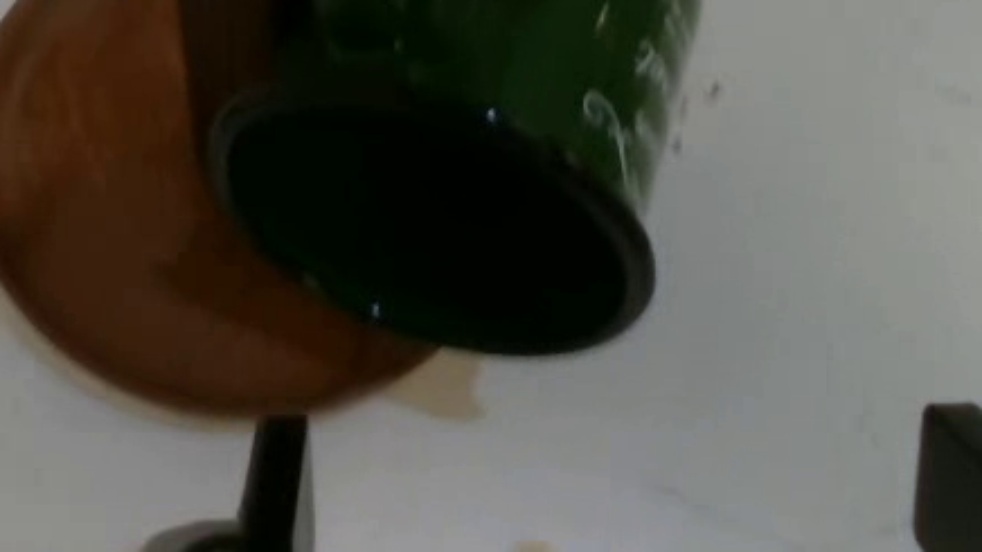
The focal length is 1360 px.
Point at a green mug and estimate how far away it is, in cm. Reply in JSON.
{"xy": [451, 125], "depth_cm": 23.1}
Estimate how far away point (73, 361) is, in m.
0.340
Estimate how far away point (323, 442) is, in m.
0.345
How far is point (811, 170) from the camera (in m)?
0.380
